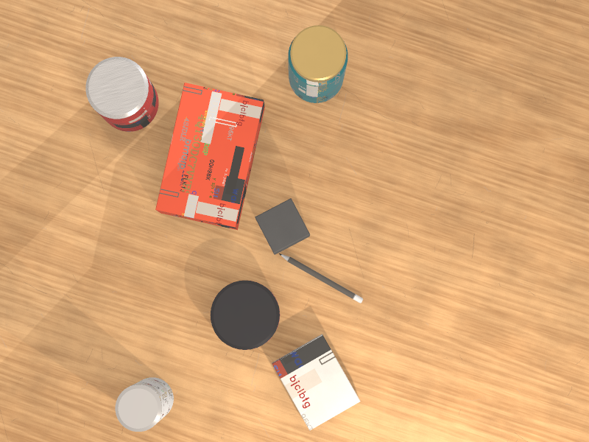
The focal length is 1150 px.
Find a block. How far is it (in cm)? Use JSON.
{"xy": [283, 226], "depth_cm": 139.4}
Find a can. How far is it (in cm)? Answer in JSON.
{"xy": [244, 314], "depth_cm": 140.2}
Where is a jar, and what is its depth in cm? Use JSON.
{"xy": [316, 63], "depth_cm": 131.5}
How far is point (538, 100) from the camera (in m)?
1.456
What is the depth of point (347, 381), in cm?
140.4
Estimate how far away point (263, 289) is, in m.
1.404
